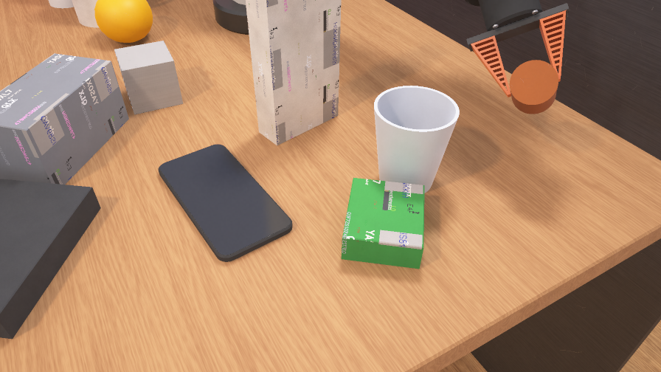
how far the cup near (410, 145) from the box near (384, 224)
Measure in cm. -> 7.3
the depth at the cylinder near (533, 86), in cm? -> 42.6
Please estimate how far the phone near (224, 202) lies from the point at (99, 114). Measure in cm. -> 18.3
